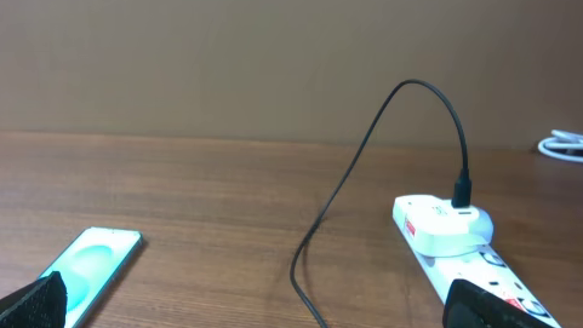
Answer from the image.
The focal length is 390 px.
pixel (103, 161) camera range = 573 mm
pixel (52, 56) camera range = 615 mm
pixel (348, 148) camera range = 630 mm
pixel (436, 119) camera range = 623 mm
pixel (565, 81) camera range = 583 mm
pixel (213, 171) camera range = 550 mm
